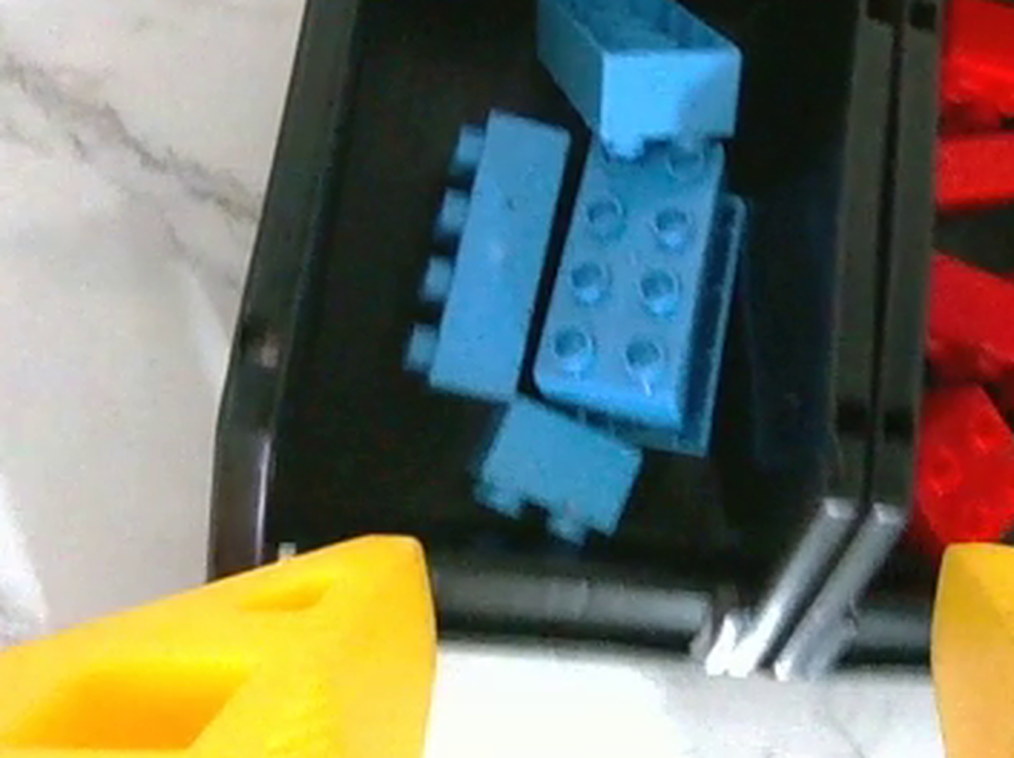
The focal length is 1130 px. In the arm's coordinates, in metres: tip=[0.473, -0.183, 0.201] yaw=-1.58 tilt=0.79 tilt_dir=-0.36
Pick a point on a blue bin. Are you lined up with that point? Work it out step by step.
Blue bin: pixel (532, 587)
Spot straight below the gripper: (452, 535)
Error right in the image: about 0.017 m
Error up in the image: about -0.010 m
Image right, in the arm's axes = (cos(yaw), sin(yaw)) = (cos(-1.58), sin(-1.58)) = (-0.009, -1.000)
Image up, in the arm's axes = (-sin(yaw), cos(yaw)) = (1.000, -0.009)
Move = error right * image right + error up * image up = 0.017 * (-0.009, -1.000) + (-0.010) * (1.000, -0.009) = (-0.010, -0.017) m
Goal = tip + move = (0.473, -0.183) + (-0.010, -0.017) = (0.463, -0.200) m
Distance to move = sqrt((-0.010)^2 + (-0.017)^2) = 0.01972 m
Lined up (within 0.02 m)? 0.01972 < 0.02, so yes
